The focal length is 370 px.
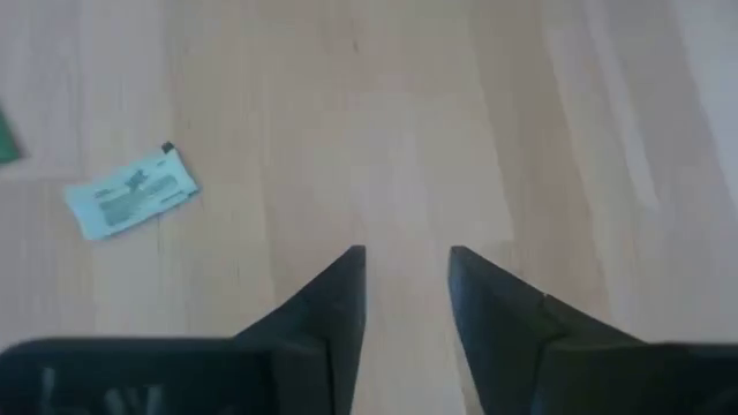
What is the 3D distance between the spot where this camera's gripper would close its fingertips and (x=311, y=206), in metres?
0.11

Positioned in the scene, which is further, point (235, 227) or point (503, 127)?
point (503, 127)

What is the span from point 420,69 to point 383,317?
148mm

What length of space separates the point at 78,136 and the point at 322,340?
0.729 feet

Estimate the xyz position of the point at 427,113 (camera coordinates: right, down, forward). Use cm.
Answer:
(3.5, -5.5, 22.5)

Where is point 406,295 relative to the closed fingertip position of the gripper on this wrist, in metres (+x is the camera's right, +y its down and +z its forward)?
(0.010, 0.031, 0.096)

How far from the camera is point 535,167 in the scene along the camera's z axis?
224 millimetres

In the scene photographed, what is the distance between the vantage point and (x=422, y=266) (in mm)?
209

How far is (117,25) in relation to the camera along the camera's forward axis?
0.22m

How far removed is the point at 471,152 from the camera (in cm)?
22.3

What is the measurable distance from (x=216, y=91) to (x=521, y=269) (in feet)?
0.67

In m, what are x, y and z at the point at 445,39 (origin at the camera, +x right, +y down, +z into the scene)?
(0.048, -0.104, 0.235)

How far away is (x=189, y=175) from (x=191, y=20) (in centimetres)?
9.8

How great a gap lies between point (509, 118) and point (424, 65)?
61 millimetres

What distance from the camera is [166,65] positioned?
0.22 metres

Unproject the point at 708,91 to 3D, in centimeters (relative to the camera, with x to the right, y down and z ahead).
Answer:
(22.1, -7.3, 24.2)

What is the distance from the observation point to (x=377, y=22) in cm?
23.4

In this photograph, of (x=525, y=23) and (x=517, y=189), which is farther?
(x=525, y=23)

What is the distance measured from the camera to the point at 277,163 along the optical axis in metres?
0.21

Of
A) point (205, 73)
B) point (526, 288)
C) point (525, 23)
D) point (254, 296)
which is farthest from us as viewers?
point (525, 23)

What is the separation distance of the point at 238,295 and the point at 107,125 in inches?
4.84

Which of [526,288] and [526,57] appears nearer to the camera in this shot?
[526,288]

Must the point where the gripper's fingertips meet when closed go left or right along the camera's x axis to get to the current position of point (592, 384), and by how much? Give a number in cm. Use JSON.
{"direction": "right", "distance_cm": 1.8}

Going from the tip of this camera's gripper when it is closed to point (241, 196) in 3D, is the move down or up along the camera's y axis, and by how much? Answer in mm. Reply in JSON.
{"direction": "up", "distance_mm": 23}

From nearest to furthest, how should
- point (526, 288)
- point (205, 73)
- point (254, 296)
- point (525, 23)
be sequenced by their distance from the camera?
point (526, 288) → point (254, 296) → point (205, 73) → point (525, 23)

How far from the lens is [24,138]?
0.21 m

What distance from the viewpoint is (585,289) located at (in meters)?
0.21
